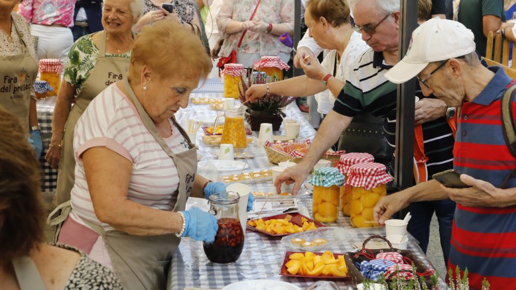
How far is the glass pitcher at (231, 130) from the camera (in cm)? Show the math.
Opposite edges: (235, 107), (235, 149)
Physical size ≈ 22.6 cm
Apparent size = 149 - 107 = 42 px
Focal length ≈ 700 px
Distance from the camera = focal length * physical size / apparent size = 700 * 22.6 / 42 = 376.7 cm
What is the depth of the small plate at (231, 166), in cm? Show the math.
Opposite edges: (213, 164), (247, 165)
Physical size ≈ 16.6 cm
Apparent size = sqrt((247 - 213)^2 + (165 - 164)^2) = 34 px
Distance from the camera = focal length * physical size / apparent size = 700 * 16.6 / 34 = 341.8 cm
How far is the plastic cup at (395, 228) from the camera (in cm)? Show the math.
Opposite edges: (384, 228), (407, 228)
Physical size ≈ 7.5 cm
Apparent size = 407 - 384 = 23 px
Distance from the camera = focal length * physical size / apparent size = 700 * 7.5 / 23 = 228.3 cm
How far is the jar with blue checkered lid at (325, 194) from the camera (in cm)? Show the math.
Opposite edges: (329, 166), (320, 222)
Physical size ≈ 22.1 cm
Apparent size = sqrt((329 - 320)^2 + (222 - 166)^2) = 57 px
Distance from the camera = focal length * physical size / apparent size = 700 * 22.1 / 57 = 271.4 cm
